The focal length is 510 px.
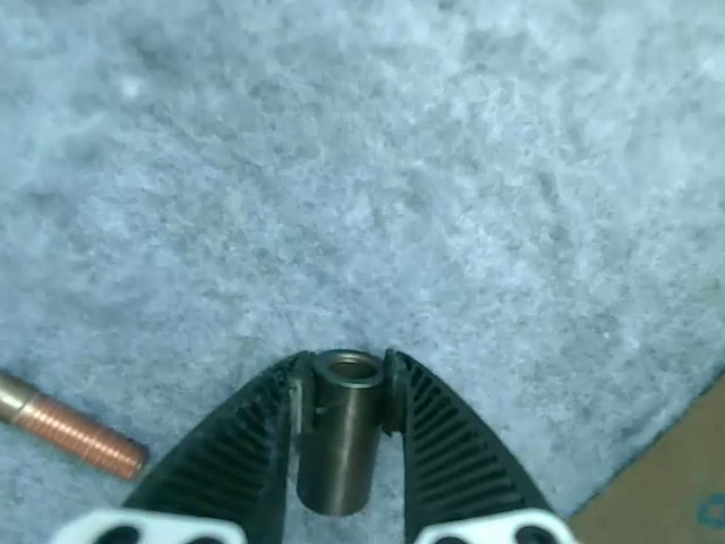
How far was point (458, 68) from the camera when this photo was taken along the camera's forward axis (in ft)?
0.345

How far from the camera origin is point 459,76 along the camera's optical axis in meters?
0.106

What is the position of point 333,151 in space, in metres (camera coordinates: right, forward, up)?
(-0.009, 0.108, 0.026)

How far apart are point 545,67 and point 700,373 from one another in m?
0.082

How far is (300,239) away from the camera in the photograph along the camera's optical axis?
113 mm

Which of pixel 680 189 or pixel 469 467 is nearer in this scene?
pixel 469 467

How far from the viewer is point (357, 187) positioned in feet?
0.362

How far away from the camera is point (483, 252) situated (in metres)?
0.115

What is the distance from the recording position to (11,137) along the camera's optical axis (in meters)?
0.108

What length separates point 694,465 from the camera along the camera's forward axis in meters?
0.115

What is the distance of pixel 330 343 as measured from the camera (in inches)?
4.71

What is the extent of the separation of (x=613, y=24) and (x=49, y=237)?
128 mm

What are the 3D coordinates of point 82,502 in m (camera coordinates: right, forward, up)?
(-0.075, 0.131, -0.059)

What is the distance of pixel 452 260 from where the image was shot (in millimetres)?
115

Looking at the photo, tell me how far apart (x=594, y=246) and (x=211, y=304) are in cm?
8.8

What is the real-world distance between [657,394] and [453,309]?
0.056m

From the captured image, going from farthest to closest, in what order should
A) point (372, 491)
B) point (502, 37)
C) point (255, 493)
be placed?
1. point (372, 491)
2. point (502, 37)
3. point (255, 493)

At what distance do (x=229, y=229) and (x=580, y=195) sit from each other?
77 mm

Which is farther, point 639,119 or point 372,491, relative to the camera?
point 372,491

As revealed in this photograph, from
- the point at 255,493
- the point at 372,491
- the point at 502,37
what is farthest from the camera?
the point at 372,491

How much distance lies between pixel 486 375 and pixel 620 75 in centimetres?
7.2

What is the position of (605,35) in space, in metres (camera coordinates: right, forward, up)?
(0.047, 0.105, 0.048)
